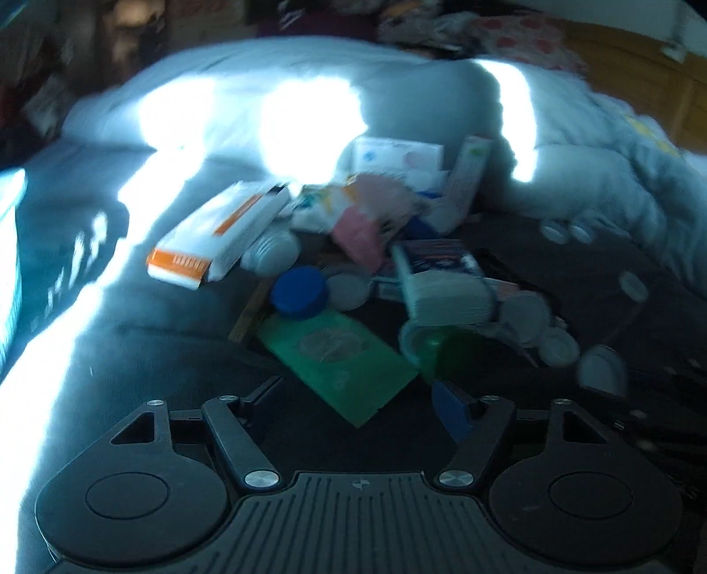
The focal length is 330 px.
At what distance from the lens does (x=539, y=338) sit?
0.686 ft

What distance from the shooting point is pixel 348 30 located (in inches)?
46.66

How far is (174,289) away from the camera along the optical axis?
0.703 feet

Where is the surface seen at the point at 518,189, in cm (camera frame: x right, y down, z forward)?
(19.2, -13.8, 36.2)

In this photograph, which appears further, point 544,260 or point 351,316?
point 544,260

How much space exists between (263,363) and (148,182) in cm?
33.6

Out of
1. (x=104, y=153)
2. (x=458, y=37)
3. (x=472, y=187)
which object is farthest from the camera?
(x=458, y=37)

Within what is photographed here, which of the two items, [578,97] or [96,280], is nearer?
[96,280]

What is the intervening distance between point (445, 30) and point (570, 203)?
1.31m

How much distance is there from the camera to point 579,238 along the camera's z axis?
33.6cm

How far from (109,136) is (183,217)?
469 millimetres

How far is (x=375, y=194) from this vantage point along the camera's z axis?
0.848 feet

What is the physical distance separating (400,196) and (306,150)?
0.617 ft

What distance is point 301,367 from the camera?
0.604 feet

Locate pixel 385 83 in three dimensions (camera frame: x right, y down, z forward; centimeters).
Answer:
(3.1, -28.8, 37.2)

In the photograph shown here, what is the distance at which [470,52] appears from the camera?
1000mm

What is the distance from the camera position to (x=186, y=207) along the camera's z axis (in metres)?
0.31

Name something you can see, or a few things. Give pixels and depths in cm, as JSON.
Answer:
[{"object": "blue cap", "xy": [299, 292], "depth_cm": 21.2}, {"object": "pale rumpled duvet", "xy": [575, 186], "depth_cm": 36.2}, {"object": "orange-and-white box", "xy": [212, 239], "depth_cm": 23.2}, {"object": "green packet", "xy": [340, 367], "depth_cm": 18.5}, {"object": "bed", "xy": [133, 353], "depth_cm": 17.0}]
